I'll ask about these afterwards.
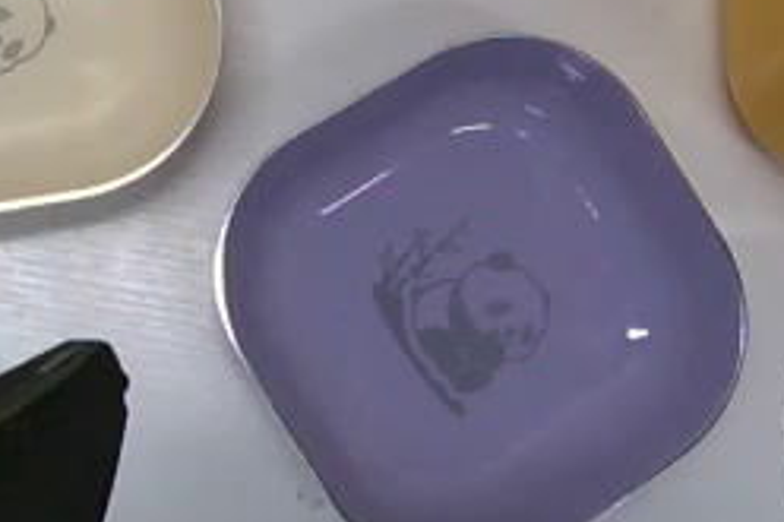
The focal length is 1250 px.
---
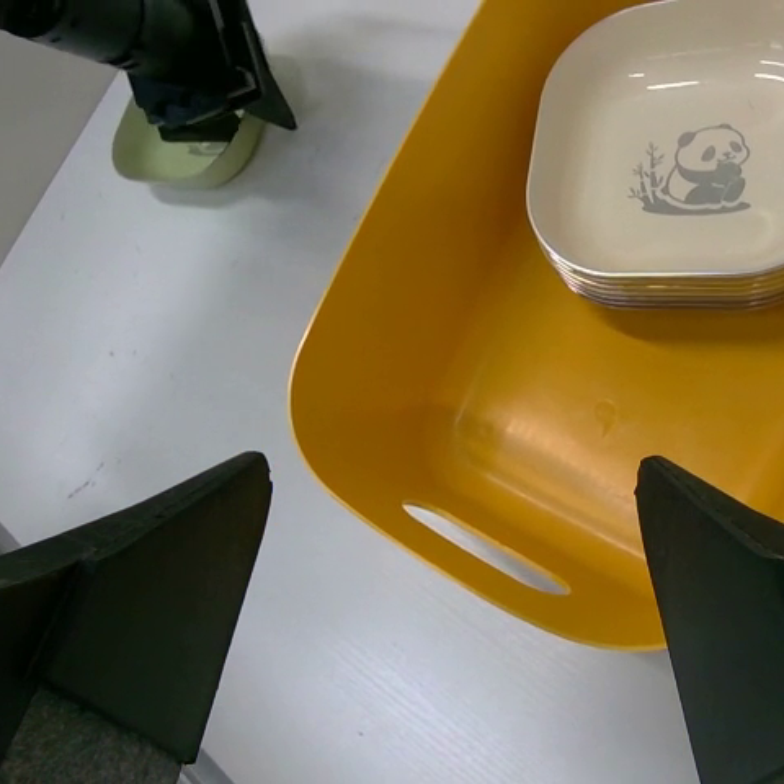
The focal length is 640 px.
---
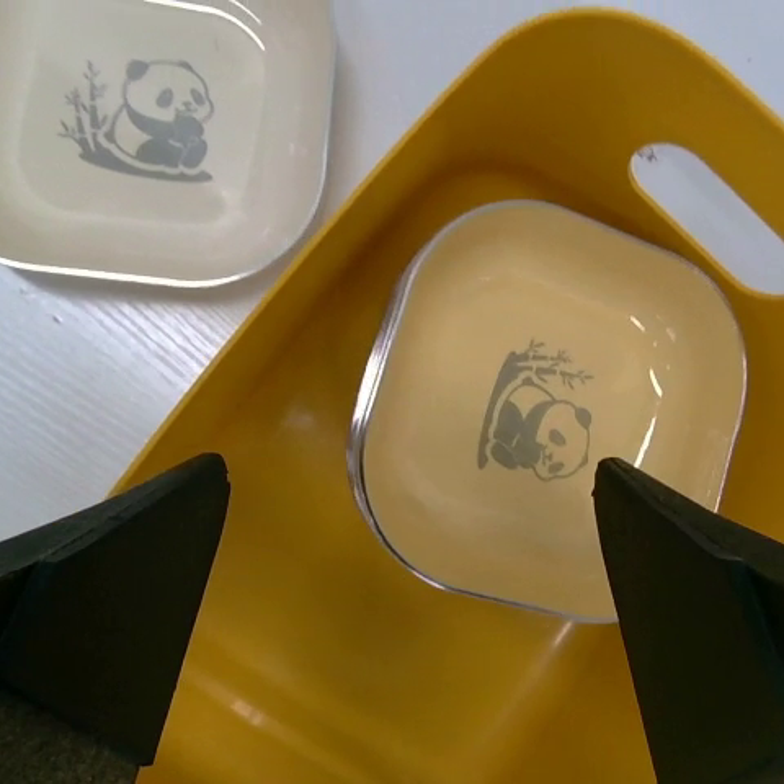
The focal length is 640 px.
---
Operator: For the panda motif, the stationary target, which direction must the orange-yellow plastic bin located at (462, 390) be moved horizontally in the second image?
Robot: right
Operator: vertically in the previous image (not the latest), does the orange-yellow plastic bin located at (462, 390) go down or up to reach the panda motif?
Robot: up
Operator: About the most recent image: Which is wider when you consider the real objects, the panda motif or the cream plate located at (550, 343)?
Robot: cream plate
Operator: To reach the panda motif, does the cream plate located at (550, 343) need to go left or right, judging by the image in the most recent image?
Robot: left
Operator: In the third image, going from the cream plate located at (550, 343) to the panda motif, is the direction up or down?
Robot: up
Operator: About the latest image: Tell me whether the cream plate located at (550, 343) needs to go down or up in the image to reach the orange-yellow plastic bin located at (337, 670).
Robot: down
